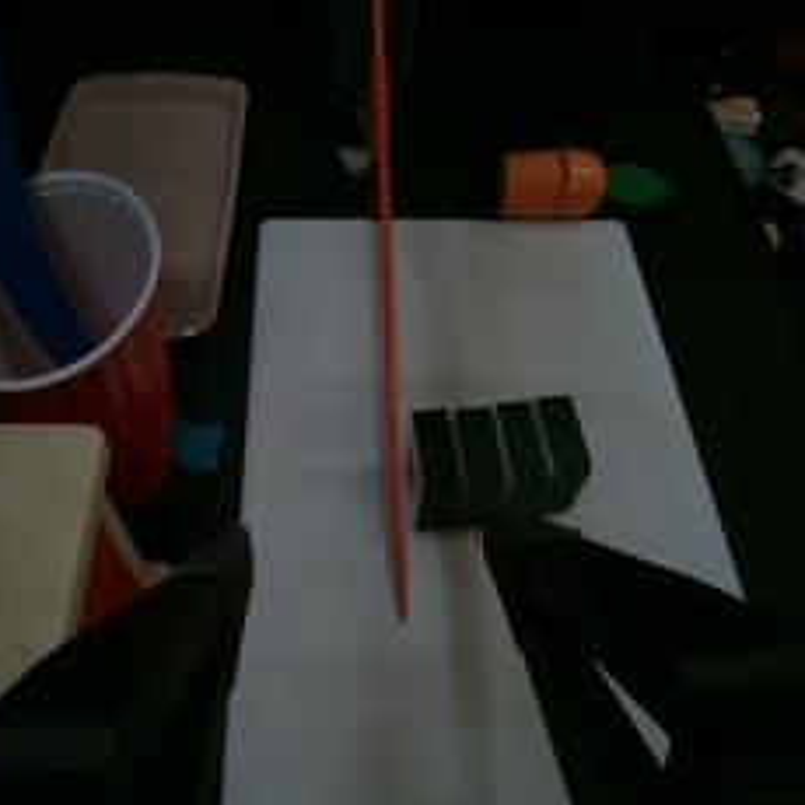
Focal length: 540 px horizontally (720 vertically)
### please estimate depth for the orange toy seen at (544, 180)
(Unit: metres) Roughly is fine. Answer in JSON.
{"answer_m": 0.40}

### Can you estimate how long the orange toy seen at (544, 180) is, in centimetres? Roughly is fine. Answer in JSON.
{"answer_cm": 8}

